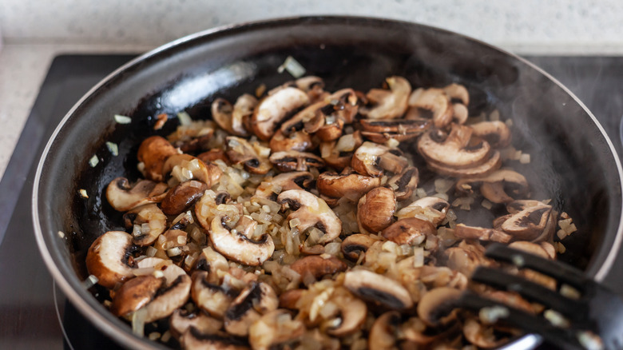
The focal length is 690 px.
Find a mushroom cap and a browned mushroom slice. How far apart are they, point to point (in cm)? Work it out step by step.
Mushroom cap: at (454, 148), depth ≈ 35.3 cm
Browned mushroom slice: at (470, 171), depth ≈ 34.8 cm
Offset in the image plane ≈ 1.4 cm
Depth offset = 35.3 - 34.8 = 0.5 cm
Total distance = sqrt(offset in the image plane^2 + depth offset^2) = sqrt(1.4^2 + 0.5^2) = 1.5 cm
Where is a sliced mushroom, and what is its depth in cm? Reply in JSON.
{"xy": [496, 185], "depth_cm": 34.3}
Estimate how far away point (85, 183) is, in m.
0.342
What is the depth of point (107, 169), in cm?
35.9
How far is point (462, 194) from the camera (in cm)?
34.5
